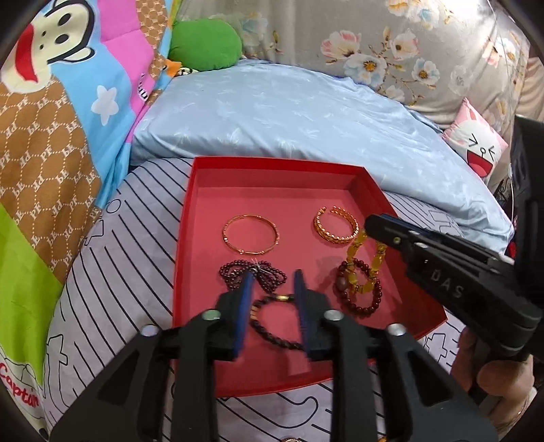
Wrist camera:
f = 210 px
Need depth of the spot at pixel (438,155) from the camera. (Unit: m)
0.525
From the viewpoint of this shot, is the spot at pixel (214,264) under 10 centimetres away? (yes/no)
No
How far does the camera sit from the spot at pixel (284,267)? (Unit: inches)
8.4
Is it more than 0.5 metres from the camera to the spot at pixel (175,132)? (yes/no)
No
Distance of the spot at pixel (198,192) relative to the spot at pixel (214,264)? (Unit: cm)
10.6
